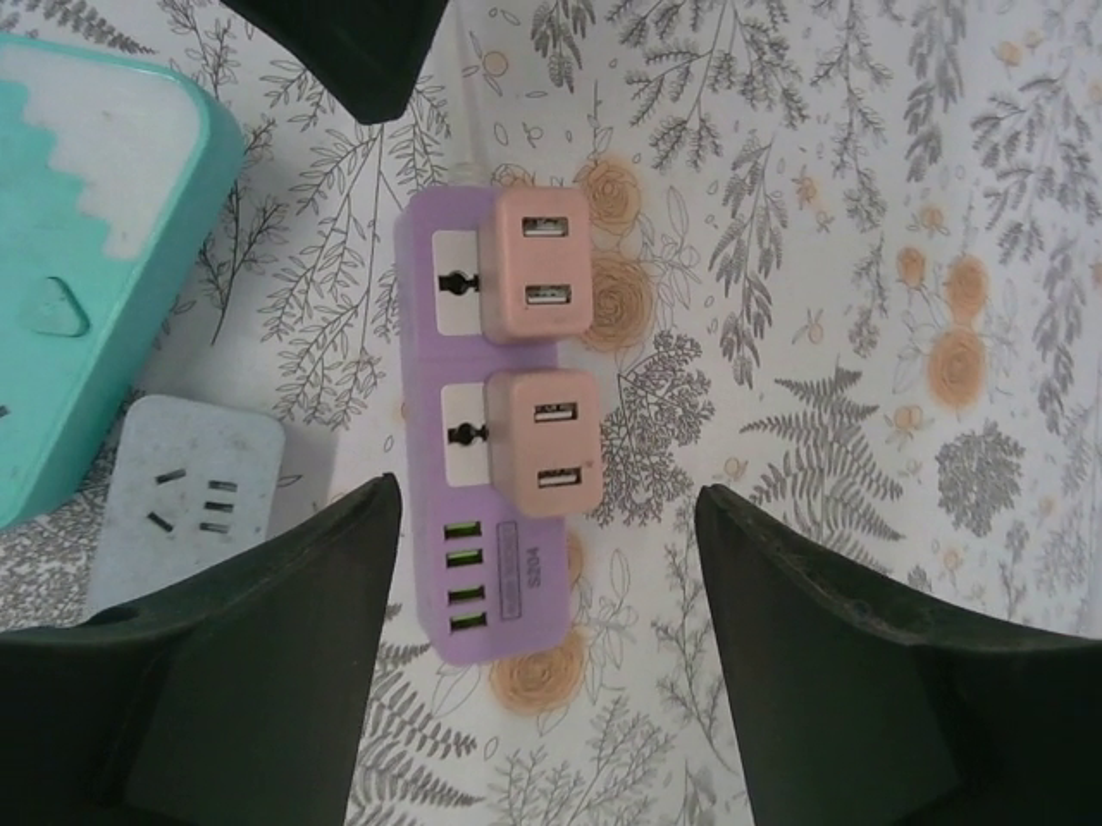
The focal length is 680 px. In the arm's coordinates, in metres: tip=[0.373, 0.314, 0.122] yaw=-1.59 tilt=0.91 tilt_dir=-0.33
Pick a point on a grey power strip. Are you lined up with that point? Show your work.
Grey power strip: at (197, 468)
Where the gripper would land if lowered vertically: (461, 464)
Offset right in the image ≈ -0.078 m
Offset up in the image ≈ 0.000 m
Image right, in the arm's axes = (cos(yaw), sin(yaw)) = (cos(-1.59), sin(-1.59)) = (-0.019, -1.000)
Image up, in the arm's axes = (-sin(yaw), cos(yaw)) = (1.000, -0.019)
Move = offset right · image right + offset up · image up = -0.078 · (-0.019, -1.000) + 0.000 · (1.000, -0.019) = (0.001, 0.078) m
Target = tip + move = (0.373, 0.314) + (0.001, 0.078) = (0.374, 0.392) m
Length of the move = √(0.001² + 0.078²) = 0.078 m
Lined up (within 0.02 m)? 0.078 ≥ 0.02, so no
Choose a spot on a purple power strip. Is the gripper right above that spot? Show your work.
Purple power strip: at (522, 577)
Where the gripper would land if lowered vertically: (461, 464)
Offset right in the image ≈ 0.022 m
Offset up in the image ≈ -0.040 m
Image right, in the arm's axes = (cos(yaw), sin(yaw)) = (cos(-1.59), sin(-1.59)) = (-0.019, -1.000)
Image up, in the arm's axes = (-sin(yaw), cos(yaw)) = (1.000, -0.019)
Move = offset right · image right + offset up · image up = 0.022 · (-0.019, -1.000) + (-0.040) · (1.000, -0.019) = (-0.040, -0.021) m
Target = tip + move = (0.373, 0.314) + (-0.040, -0.021) = (0.333, 0.293) m
Length of the move = √((-0.040)² + (-0.021)²) = 0.045 m
Lined up (within 0.02 m)? 0.045 ≥ 0.02, so no
